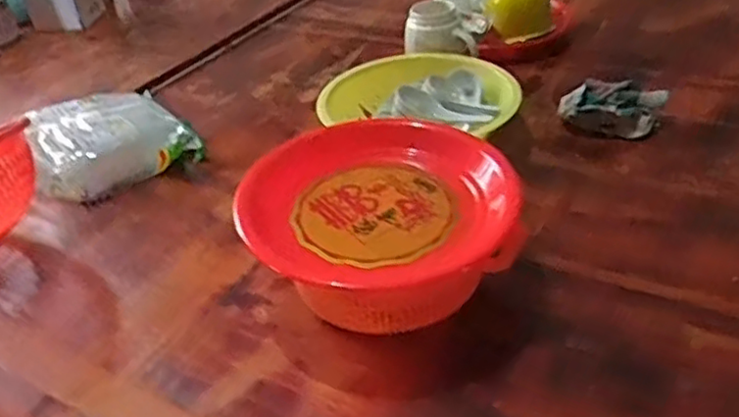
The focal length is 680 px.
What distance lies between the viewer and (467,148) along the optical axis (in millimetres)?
690

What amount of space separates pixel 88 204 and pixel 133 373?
1.018 ft

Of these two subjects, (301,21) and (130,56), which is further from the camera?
(301,21)

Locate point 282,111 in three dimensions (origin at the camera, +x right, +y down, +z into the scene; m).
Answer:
(-0.120, -0.135, 0.948)

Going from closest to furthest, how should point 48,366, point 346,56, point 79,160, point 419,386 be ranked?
point 419,386 → point 48,366 → point 79,160 → point 346,56

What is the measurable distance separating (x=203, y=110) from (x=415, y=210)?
60.0 cm

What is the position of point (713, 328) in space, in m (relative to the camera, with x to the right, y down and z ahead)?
(0.297, 0.103, 0.581)

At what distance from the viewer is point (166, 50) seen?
1.199 m

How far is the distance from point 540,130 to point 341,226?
37.7 centimetres

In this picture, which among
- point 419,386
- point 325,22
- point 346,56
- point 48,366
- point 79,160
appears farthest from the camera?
point 325,22

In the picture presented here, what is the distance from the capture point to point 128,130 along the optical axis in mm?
869

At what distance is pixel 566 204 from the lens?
756mm

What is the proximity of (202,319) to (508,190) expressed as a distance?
0.319 m

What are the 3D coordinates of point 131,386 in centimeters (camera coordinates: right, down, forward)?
(-21.1, 15.7, 60.6)

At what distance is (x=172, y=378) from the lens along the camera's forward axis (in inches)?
23.93

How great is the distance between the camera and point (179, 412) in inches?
22.64

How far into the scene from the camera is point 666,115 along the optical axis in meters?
0.833

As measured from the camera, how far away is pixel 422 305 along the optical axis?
1.911ft

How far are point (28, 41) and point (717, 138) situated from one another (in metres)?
1.200

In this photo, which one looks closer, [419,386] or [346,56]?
[419,386]

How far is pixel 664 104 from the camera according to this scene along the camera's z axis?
847 millimetres

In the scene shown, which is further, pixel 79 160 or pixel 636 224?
pixel 79 160

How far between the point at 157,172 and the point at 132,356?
30.6 centimetres
